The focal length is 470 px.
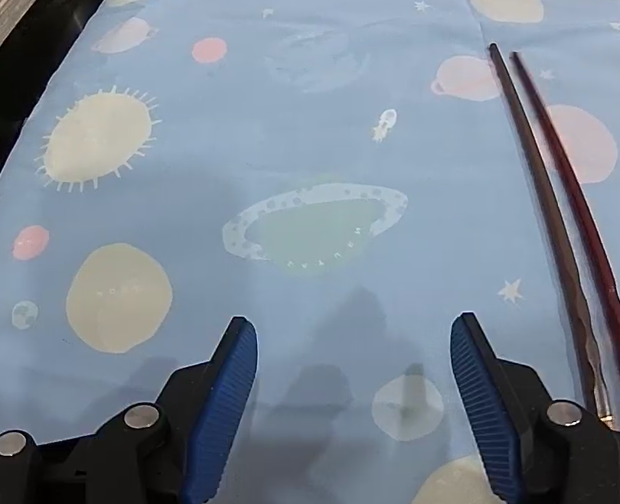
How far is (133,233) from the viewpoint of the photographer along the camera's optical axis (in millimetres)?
191

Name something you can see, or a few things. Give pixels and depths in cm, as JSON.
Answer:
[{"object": "chopsticks", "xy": [561, 225], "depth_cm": 17.6}]

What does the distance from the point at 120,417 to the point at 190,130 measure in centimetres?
16.3

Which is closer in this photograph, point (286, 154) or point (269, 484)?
point (269, 484)

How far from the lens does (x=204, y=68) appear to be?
0.23m

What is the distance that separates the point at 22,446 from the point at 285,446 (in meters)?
0.10

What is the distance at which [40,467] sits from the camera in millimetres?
71

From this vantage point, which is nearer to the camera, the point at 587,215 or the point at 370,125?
the point at 587,215

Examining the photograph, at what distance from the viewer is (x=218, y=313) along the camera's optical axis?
174 millimetres

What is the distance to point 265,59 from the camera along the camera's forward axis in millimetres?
234

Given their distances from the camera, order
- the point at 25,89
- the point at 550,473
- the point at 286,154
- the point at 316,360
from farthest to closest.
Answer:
the point at 25,89, the point at 286,154, the point at 316,360, the point at 550,473

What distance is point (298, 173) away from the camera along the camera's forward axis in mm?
199

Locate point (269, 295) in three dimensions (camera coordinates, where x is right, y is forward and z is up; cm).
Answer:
(-1.5, 17.6, -1.6)

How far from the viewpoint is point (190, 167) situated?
0.20 metres

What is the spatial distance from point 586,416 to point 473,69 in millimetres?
200

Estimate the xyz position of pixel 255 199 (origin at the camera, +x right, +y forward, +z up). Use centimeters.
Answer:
(-2.3, 19.5, 2.2)

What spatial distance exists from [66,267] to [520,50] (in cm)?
25.8

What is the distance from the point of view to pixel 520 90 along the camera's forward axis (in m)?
0.21
